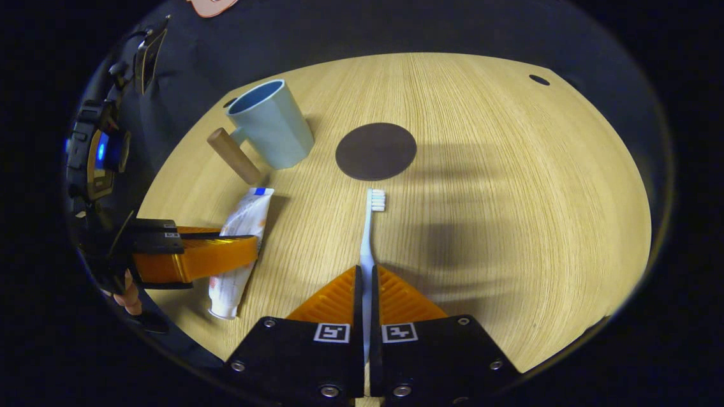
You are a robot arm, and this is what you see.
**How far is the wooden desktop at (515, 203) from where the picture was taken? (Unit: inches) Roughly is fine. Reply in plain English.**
The camera is separated from the wooden desktop at (515, 203) by 6 in.

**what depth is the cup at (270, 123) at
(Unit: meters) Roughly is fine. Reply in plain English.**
The depth of the cup at (270, 123) is 0.18 m.

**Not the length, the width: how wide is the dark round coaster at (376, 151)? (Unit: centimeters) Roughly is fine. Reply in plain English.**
Edge to edge, the dark round coaster at (376, 151) spans 9 cm.

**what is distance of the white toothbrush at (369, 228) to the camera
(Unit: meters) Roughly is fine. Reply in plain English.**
The white toothbrush at (369, 228) lies at roughly 0.17 m from the camera.

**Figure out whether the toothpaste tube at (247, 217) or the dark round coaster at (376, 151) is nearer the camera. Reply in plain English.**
Looking at the dark round coaster at (376, 151) and the toothpaste tube at (247, 217), what sits nearer the lens is the toothpaste tube.

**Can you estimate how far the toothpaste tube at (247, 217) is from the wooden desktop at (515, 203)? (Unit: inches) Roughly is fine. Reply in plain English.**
In the real scene, the wooden desktop at (515, 203) and the toothpaste tube at (247, 217) are separated by 10 in, point to point.

